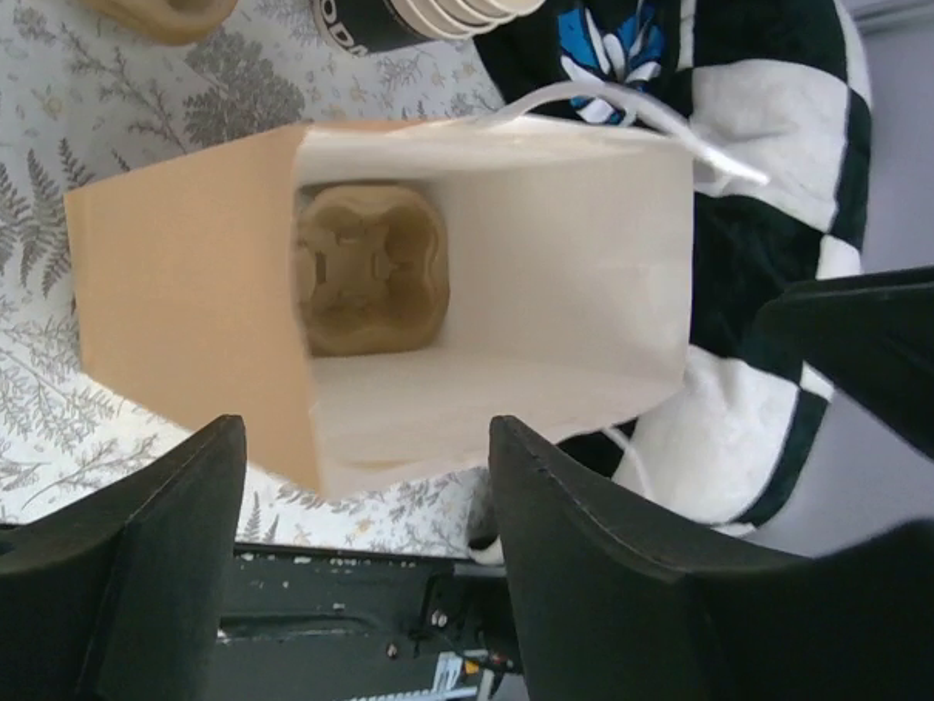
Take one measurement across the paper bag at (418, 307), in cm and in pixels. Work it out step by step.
Physical span ≈ 32.6 cm
Opposite edges: (78, 319), (689, 298)
Span in pixels = √((689 - 78)² + (319 - 298)²) = 611 px
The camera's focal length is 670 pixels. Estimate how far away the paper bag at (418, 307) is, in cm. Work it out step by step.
Depth = focal length · physical span / span in pixels = 670 · 32.6 / 611 = 35.7 cm
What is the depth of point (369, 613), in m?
0.565
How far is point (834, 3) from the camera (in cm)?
65.0
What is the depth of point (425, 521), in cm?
60.0
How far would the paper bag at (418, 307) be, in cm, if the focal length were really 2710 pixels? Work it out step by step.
Depth = focal length · physical span / span in pixels = 2710 · 32.6 / 611 = 144.6 cm
